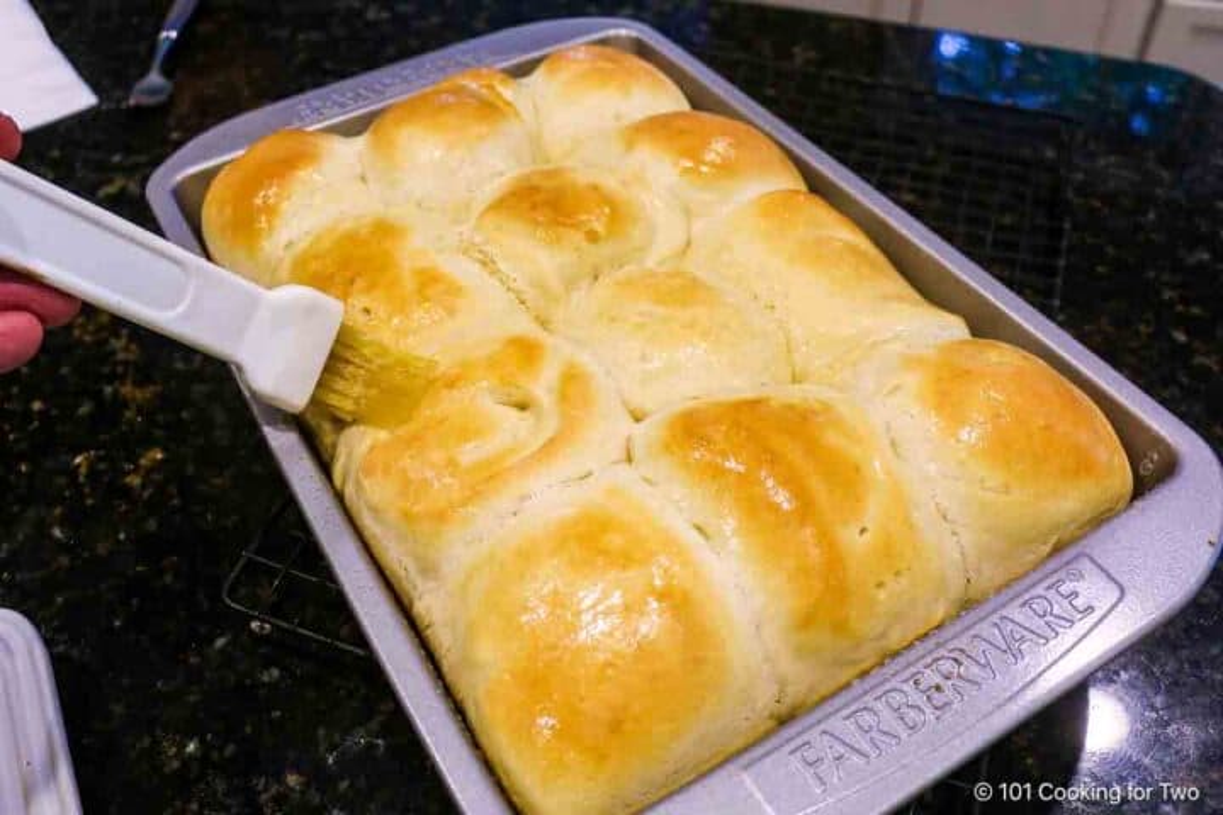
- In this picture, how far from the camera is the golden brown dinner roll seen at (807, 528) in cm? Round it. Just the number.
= 38
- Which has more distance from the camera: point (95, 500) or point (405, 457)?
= point (95, 500)
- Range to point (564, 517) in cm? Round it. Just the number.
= 38
